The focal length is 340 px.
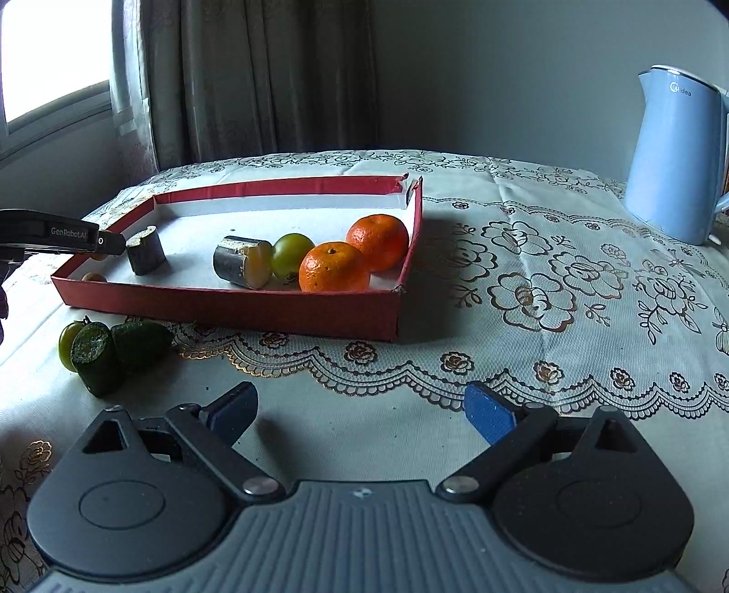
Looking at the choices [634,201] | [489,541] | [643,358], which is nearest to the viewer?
[489,541]

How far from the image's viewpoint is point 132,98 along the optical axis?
1.883 ft

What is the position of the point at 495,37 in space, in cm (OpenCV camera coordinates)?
(43.2, -85.3, 78.1)

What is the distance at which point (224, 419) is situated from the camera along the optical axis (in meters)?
0.097

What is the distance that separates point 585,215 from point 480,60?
0.873 meters

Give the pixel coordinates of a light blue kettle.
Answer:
(674, 154)

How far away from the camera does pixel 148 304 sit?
0.202 meters

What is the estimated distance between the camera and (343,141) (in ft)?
3.767

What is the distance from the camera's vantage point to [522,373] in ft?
0.541

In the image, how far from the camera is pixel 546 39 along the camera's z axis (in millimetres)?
693

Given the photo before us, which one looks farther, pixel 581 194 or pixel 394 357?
pixel 581 194

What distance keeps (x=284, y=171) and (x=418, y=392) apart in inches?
16.77

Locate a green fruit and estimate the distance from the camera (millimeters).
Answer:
[68,344], 160 millimeters

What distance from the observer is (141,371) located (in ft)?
0.580

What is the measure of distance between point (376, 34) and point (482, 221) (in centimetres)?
114.4

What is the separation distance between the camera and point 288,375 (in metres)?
0.176

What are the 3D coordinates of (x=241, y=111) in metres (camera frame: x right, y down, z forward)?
(-0.316, -0.510, 0.762)

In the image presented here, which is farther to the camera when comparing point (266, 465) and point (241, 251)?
point (241, 251)

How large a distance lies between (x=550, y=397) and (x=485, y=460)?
0.372 ft

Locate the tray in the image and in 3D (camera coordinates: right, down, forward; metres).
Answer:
[227,310], at (-0.079, 0.004, 0.192)
